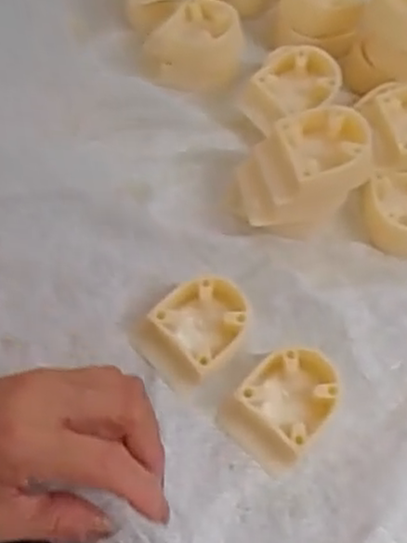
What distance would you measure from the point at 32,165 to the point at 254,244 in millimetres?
143

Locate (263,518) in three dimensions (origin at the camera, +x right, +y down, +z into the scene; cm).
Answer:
(2.9, 12.1, 35.0)

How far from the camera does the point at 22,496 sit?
1.000ft

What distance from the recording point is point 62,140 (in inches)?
16.88

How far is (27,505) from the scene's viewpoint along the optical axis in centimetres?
30.3

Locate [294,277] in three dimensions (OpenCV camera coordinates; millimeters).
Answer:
(52, 3, 400)

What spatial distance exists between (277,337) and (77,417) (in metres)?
0.13

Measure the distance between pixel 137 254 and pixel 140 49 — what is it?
147 millimetres

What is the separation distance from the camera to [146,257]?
406 millimetres

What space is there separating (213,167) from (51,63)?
135mm

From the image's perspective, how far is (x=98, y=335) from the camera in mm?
385

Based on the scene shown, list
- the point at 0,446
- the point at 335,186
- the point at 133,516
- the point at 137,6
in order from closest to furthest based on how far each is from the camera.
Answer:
the point at 0,446, the point at 133,516, the point at 335,186, the point at 137,6

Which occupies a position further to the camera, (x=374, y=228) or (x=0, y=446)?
(x=374, y=228)

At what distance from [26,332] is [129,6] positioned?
23.3 cm

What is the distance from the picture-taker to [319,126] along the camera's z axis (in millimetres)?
390

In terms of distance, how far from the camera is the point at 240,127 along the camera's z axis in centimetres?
44.4

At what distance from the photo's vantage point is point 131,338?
0.38 metres

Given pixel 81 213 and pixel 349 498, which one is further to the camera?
pixel 81 213

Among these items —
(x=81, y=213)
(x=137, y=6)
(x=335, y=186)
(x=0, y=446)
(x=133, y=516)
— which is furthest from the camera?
(x=137, y=6)

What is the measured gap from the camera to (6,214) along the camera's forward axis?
0.41 m

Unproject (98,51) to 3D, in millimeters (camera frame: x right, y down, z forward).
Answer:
(-71, -150, 468)

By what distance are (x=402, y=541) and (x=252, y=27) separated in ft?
1.13
